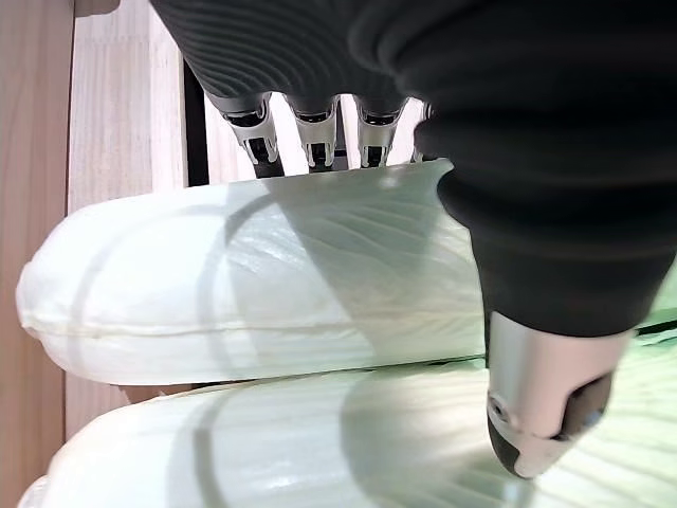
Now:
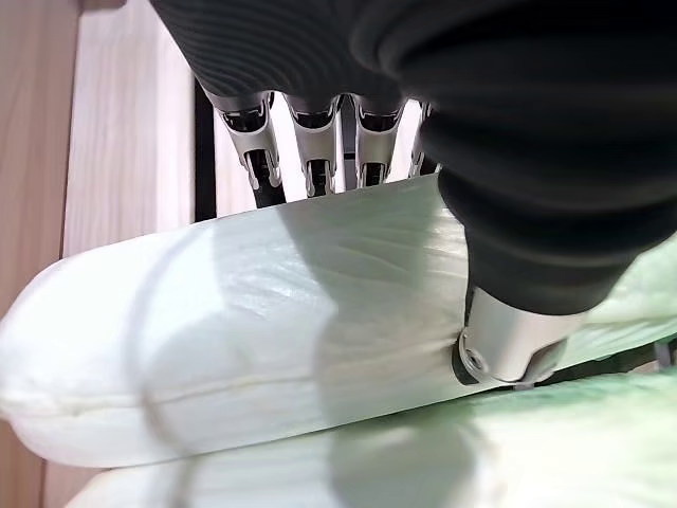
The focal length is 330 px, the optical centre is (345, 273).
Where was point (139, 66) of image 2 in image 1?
[132, 66]
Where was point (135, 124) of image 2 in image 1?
[131, 121]
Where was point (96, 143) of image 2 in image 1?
[95, 141]
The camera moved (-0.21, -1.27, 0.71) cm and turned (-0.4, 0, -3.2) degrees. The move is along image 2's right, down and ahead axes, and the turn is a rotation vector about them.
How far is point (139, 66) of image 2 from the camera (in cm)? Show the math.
Same point in image 1: (132, 66)
Lens distortion: small
Corrected for the turn = (132, 66) rotated by (0.4, 0, 3.2) degrees = (143, 51)
Shift in y = 51 - 66 = -15 px
Pixels from centre = 51 - 273 = -222 px
Depth = (focal length * move down - pixels from centre * move ahead) / shift = (330 * (-1.27) - (-222) * 0.71) / (-15) = (-419.1 - (-157.62)) / (-15) = -261.48 / (-15) = 17.4 cm
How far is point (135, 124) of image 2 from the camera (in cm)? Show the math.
Same point in image 1: (131, 121)
Lens distortion: small
Corrected for the turn = (131, 121) rotated by (0.4, 0, 3.2) degrees = (139, 106)
Shift in y = 106 - 124 = -18 px
Pixels from centre = 106 - 273 = -167 px
Depth = (focal length * move down - pixels from centre * move ahead) / shift = (330 * (-1.27) - (-167) * 0.71) / (-18) = (-419.1 - (-118.57)) / (-18) = -300.53 / (-18) = 16.7 cm
